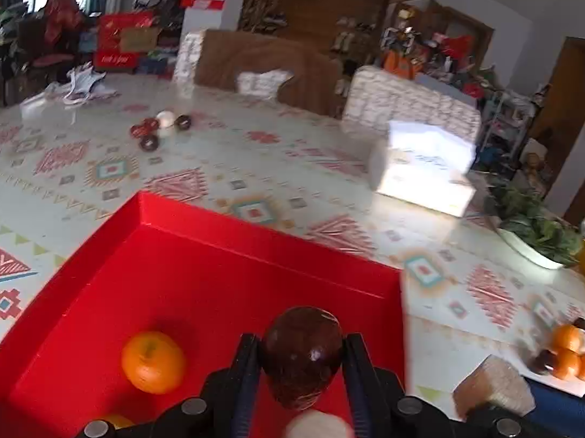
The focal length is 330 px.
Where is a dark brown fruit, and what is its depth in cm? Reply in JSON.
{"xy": [301, 351], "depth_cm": 10.3}
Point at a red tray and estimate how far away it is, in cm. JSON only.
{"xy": [199, 275], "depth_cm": 24.7}
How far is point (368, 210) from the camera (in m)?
0.396
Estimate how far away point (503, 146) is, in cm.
333.3
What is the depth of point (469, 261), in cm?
37.1
